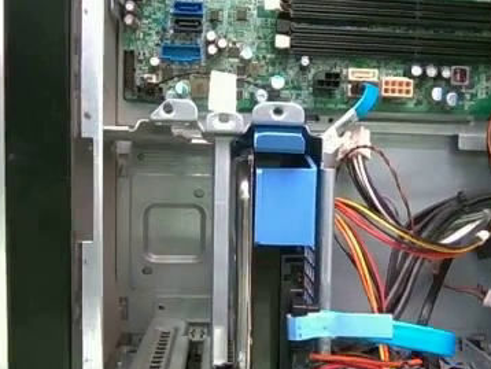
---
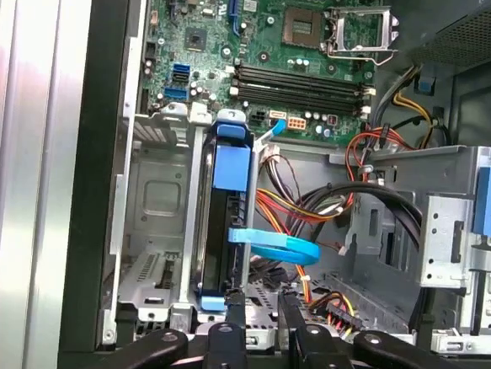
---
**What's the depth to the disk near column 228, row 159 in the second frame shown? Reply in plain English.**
By my estimate, the disk near column 228, row 159 in the second frame shown is 8.1 in from the camera.

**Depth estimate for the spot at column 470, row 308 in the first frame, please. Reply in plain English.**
From where the picture was taken, the spot at column 470, row 308 in the first frame is about 13.9 in away.

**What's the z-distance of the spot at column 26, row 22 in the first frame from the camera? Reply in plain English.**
The depth of the spot at column 26, row 22 in the first frame is 6.4 in.

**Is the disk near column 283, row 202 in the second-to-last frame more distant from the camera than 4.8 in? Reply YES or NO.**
YES

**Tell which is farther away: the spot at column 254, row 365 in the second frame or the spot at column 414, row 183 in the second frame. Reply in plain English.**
Ranking the spot at column 254, row 365 in the second frame and the spot at column 414, row 183 in the second frame by depth, the farther comes out as the spot at column 414, row 183 in the second frame.

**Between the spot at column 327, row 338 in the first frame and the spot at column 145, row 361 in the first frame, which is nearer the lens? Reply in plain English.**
In the comparison between the spot at column 145, row 361 in the first frame and the spot at column 327, row 338 in the first frame, the closer to the camera is the spot at column 327, row 338 in the first frame.

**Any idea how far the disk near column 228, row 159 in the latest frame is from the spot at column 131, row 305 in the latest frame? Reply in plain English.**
The straight-line distance between the disk near column 228, row 159 in the latest frame and the spot at column 131, row 305 in the latest frame is 4.1 in.

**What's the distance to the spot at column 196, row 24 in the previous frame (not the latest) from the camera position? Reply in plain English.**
The estimated depth of the spot at column 196, row 24 in the previous frame (not the latest) from the camera is 12.4 in.

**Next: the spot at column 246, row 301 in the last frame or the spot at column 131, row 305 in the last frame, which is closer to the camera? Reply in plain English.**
The spot at column 246, row 301 in the last frame and the spot at column 131, row 305 in the last frame differ in depth, and the closer of them is the spot at column 131, row 305 in the last frame.

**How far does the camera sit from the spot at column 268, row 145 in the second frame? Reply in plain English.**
The camera is separated from the spot at column 268, row 145 in the second frame by 14.3 in.

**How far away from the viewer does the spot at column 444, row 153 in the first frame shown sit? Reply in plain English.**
The spot at column 444, row 153 in the first frame shown has a depth from the camera of 13.5 in.

